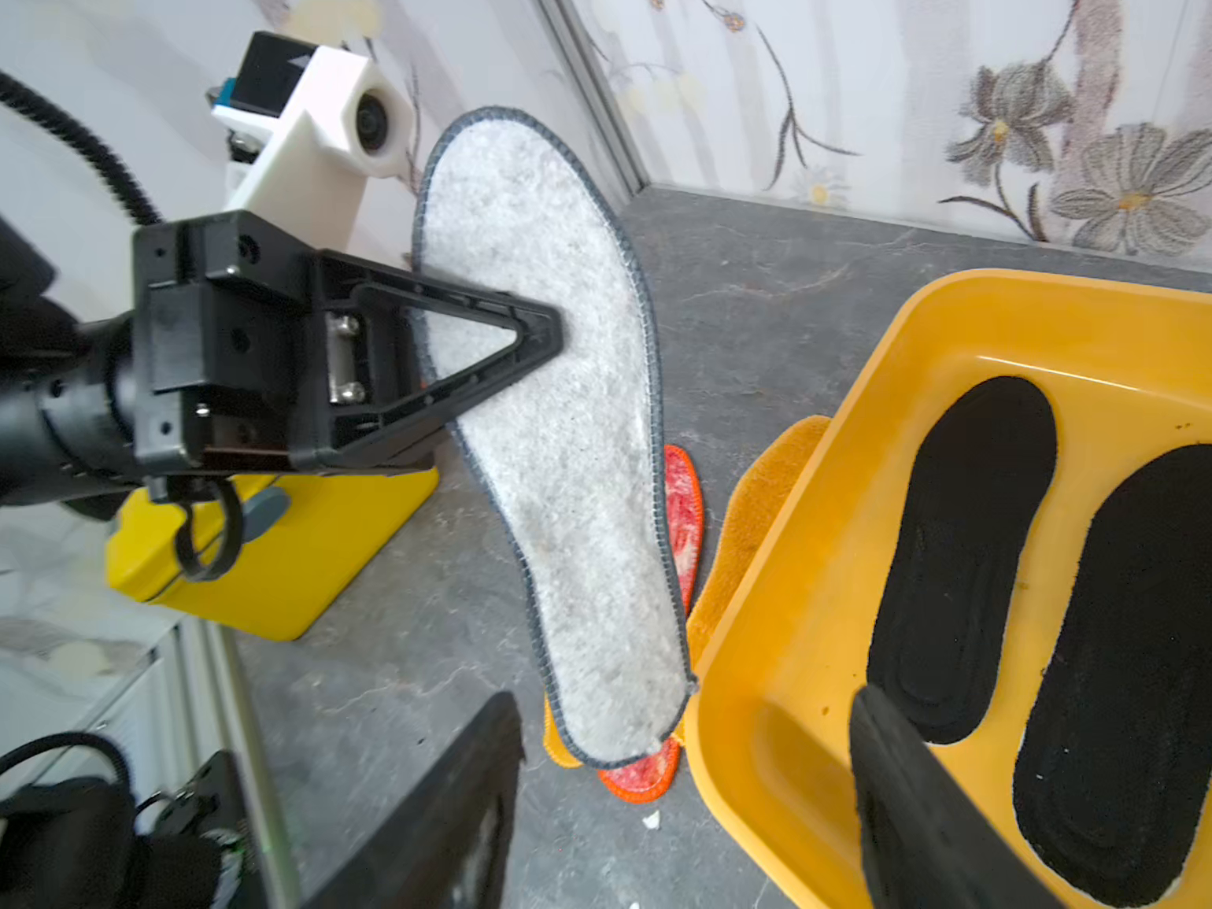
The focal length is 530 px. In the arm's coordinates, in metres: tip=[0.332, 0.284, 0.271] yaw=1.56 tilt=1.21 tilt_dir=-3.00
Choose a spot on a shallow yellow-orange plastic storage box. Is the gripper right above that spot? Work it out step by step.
Shallow yellow-orange plastic storage box: at (792, 618)
Going straight down, the gripper lands at: (864, 853)
Offset right in the picture: about -0.017 m
Offset up in the picture: about 0.108 m
Picture right, in the arm's axes = (cos(yaw), sin(yaw)) = (cos(1.56), sin(1.56)) = (0.011, 1.000)
Picture up, in the arm's axes = (-sin(yaw), cos(yaw)) = (-1.000, 0.011)
Move = offset right * picture right + offset up * picture up = -0.017 * (0.011, 1.000) + 0.108 * (-1.000, 0.011) = (-0.108, -0.016) m
New position = tip + move = (0.332, 0.284) + (-0.108, -0.016) = (0.224, 0.268) m
Length of the move = sqrt((-0.108)^2 + (-0.016)^2) = 0.109 m
Lined up (within 0.02 m)? 0.109 >= 0.02, so no
